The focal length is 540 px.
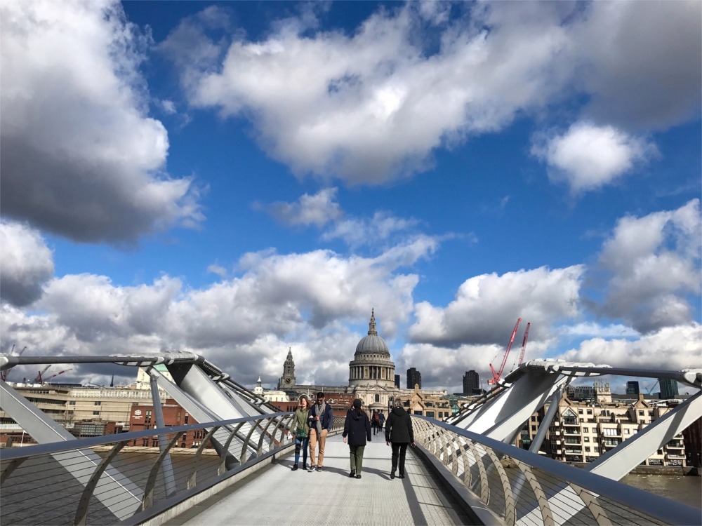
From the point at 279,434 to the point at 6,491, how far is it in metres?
17.9

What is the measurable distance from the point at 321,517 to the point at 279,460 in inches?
258

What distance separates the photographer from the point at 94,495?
4828 millimetres

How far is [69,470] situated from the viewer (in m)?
4.46

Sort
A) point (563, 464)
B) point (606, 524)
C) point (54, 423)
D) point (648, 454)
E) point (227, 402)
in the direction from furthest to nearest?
point (227, 402)
point (648, 454)
point (54, 423)
point (563, 464)
point (606, 524)

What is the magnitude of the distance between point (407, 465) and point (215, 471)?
5457mm

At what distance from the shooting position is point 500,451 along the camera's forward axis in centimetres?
575

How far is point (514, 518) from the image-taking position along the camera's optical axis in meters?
5.35

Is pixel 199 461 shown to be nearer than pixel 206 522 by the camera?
No

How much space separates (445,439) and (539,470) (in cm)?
785

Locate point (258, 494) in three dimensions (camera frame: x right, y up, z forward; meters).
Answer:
(-1.28, -3.21, 7.50)

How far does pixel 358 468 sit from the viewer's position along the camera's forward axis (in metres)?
9.56

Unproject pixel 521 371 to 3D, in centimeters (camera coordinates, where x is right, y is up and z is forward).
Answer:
(545, -346, 1727)

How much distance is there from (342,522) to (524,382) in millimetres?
12375

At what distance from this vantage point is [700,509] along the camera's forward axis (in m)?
2.39

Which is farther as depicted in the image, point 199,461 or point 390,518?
point 199,461

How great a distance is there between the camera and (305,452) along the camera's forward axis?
10.6 meters

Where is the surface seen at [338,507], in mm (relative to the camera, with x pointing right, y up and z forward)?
(-153, -3040, 6730)

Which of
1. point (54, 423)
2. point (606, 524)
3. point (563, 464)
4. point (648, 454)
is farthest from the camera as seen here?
point (648, 454)

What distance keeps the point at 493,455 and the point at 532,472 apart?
61.1 inches

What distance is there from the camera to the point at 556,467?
3938 millimetres

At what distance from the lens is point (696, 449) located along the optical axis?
76875 millimetres
